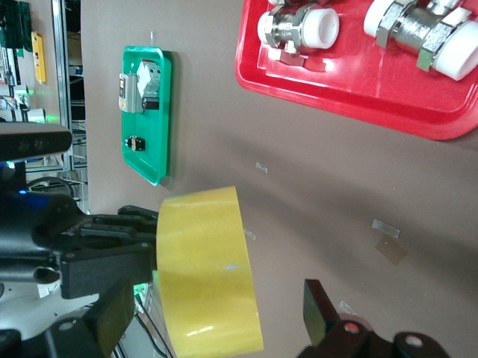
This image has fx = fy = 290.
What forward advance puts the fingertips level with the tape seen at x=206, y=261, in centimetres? 2.5
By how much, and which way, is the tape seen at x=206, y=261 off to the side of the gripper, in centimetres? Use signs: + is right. -1.1
